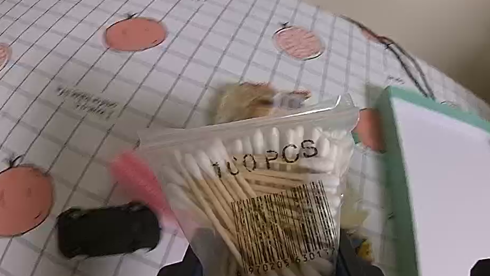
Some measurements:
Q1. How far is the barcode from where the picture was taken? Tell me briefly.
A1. I'd estimate 10.7 centimeters.

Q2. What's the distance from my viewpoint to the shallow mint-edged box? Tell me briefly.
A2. I'd estimate 31.3 centimeters.

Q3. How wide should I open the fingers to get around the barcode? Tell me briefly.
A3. About 3.3 centimeters.

